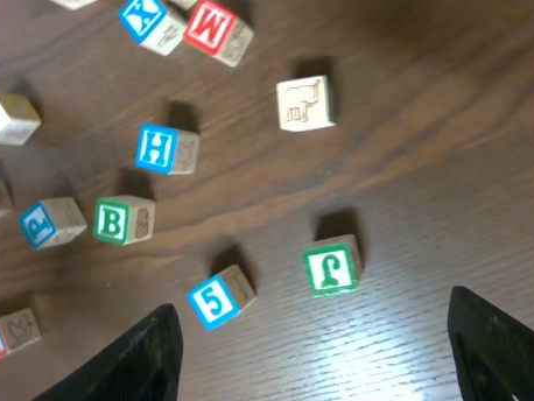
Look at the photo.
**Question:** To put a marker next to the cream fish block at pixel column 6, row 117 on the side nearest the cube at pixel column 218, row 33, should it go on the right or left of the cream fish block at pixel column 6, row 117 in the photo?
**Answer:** right

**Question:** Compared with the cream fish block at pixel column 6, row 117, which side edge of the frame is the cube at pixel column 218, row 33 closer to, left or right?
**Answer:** right

